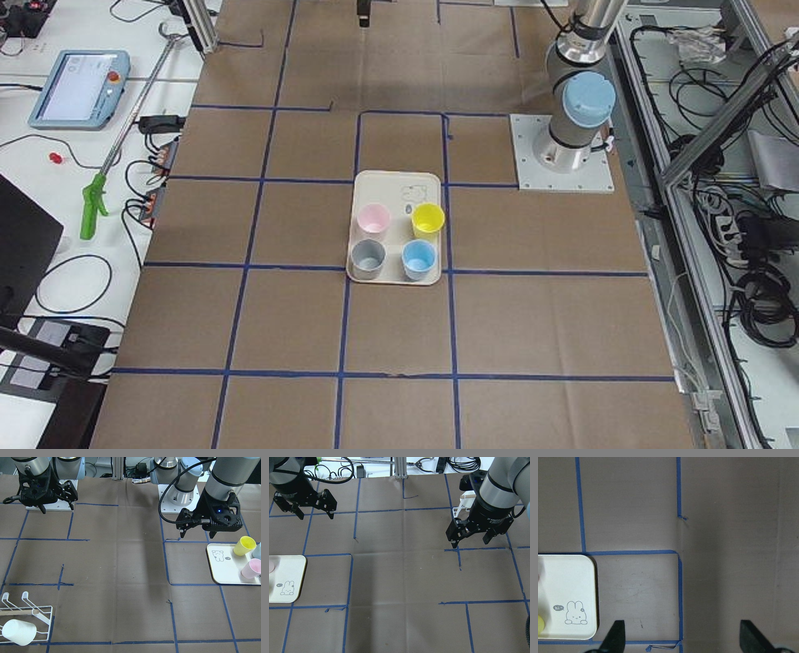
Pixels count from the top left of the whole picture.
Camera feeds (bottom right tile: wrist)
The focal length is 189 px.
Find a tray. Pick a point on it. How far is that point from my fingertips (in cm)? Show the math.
Where the fingertips would meet: pixel (684, 623), depth ~ 16.0 cm
Tray: pixel (562, 579), depth ~ 48.1 cm
Ahead = object depth - fingertip depth = 48.1 - 16.0 = 32.1 cm
Right of the fingertips ~ -28.4 cm
Down from the fingertips ~ 0.2 cm
Straight-line distance = sqrt(ahead**2 + right**2 + down**2) = sqrt(32.1**2 + (-28.4)**2 + 0.2**2) = 42.9 cm
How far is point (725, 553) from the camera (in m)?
0.468
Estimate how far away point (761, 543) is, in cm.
46.4
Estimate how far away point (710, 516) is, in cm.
45.8
